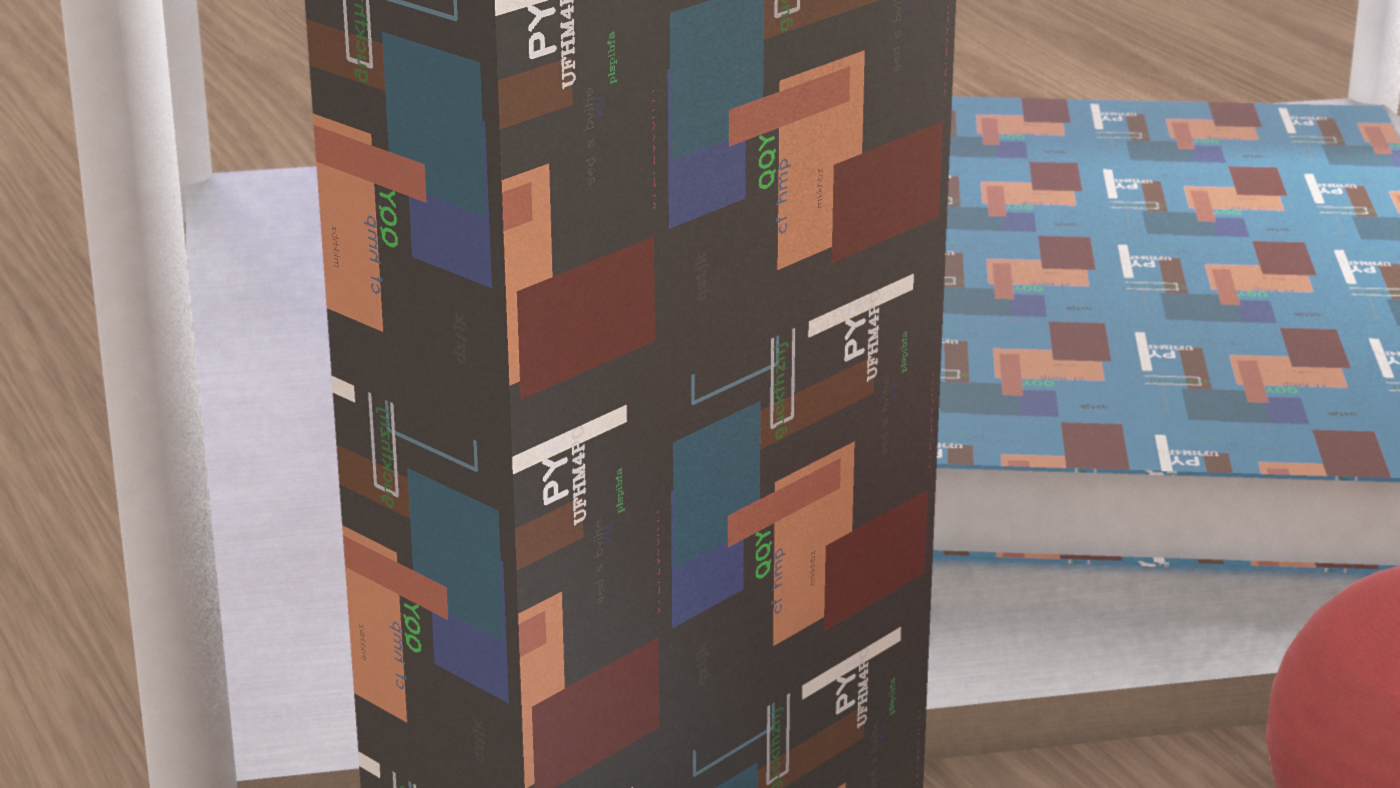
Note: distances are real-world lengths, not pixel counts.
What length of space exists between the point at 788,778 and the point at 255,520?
0.178 meters

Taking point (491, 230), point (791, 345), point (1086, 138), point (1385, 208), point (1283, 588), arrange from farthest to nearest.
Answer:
point (1086, 138) > point (1385, 208) > point (1283, 588) > point (791, 345) > point (491, 230)

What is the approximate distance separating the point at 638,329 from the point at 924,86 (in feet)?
0.208

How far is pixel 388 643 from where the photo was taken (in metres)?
0.369

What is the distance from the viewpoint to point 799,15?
0.351 m

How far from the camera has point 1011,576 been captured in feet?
1.707

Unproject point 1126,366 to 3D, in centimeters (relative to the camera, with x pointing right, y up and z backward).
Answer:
(9.3, 0.6, -55.9)

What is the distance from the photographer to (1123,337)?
57.2 cm

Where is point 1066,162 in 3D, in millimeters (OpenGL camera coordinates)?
(96, 60, -672)

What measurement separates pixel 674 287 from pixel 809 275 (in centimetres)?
2.9

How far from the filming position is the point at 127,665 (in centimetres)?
51.2

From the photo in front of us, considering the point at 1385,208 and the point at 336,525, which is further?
the point at 1385,208

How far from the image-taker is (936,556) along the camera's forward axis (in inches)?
20.72

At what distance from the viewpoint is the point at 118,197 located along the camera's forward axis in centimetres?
39.8

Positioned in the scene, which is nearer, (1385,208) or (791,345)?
(791,345)

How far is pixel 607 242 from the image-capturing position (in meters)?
0.336

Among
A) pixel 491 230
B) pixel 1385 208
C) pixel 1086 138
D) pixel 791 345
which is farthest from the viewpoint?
pixel 1086 138

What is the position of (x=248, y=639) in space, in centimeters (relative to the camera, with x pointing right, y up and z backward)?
(-8.7, -4.8, -49.9)

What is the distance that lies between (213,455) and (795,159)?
0.247 m

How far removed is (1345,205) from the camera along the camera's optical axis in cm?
64.4

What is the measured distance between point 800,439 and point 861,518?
0.079 feet

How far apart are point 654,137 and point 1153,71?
53.5 centimetres
